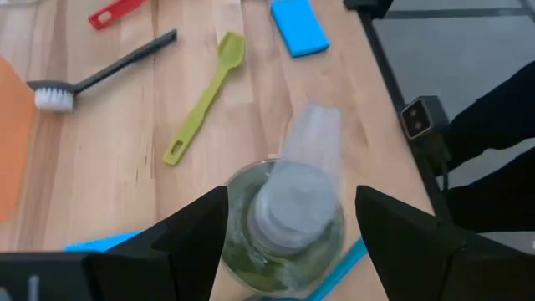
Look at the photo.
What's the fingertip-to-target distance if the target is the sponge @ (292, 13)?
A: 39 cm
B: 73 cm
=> A
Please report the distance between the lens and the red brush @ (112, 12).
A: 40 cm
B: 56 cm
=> A
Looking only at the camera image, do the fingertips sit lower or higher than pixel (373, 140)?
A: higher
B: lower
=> B
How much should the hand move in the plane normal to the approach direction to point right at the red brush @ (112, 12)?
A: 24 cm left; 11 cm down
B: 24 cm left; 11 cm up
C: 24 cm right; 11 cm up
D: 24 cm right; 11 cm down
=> B
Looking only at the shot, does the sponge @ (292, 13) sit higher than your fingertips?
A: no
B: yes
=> B
